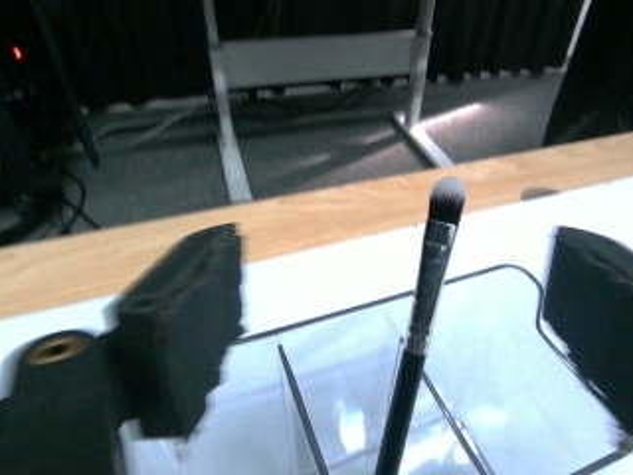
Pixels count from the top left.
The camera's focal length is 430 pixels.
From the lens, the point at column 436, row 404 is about 0.206 m away.
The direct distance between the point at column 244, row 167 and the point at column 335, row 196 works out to 1.288 m.
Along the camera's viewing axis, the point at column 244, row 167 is 1.625 m out.
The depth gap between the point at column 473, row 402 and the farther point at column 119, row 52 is 1.596 m.
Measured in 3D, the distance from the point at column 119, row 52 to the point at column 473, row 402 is 2.000 m.
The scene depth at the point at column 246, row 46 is 1.451 m.
